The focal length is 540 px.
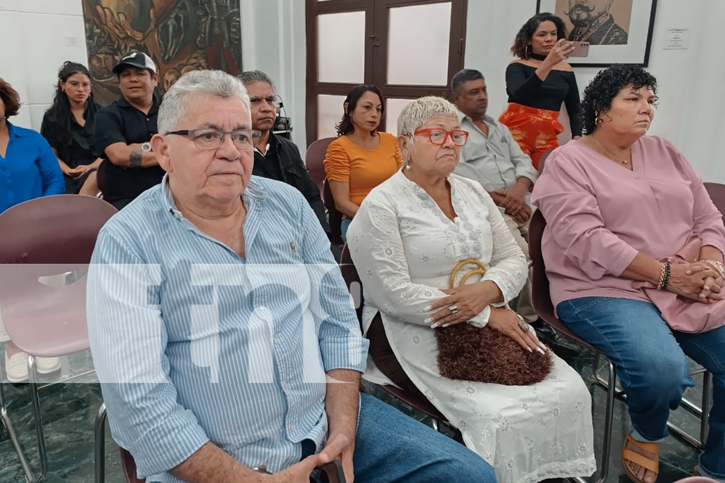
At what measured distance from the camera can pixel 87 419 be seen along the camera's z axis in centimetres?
225

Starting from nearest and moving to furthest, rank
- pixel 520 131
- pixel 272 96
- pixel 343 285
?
pixel 343 285, pixel 272 96, pixel 520 131

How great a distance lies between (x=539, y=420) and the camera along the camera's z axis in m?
1.49

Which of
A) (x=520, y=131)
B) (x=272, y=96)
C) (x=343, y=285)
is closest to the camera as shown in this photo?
(x=343, y=285)

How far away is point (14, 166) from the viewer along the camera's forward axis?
260 centimetres

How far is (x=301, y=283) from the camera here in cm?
138

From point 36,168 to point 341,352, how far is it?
6.90 ft

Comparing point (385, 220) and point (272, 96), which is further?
point (272, 96)

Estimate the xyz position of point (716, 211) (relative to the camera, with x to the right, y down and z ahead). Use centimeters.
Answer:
(135, -12, 208)

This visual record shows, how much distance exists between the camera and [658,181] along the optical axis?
78.3 inches

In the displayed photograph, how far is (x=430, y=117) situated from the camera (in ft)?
5.98

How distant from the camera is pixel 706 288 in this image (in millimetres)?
1814

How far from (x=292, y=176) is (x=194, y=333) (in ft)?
4.79

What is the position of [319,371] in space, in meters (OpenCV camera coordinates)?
(-0.11, 0.32, 1.36)

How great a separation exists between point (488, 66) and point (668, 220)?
2583 mm

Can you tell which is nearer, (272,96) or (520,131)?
(272,96)

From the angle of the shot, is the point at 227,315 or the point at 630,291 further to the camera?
the point at 630,291

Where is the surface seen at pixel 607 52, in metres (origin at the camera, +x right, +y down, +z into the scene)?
(1.63, -1.25, 3.62)

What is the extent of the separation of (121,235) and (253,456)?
56cm

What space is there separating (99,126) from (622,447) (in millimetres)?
2772

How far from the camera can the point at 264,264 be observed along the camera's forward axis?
1316 mm

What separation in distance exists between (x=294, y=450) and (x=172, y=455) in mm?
281

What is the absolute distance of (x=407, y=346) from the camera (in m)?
1.70
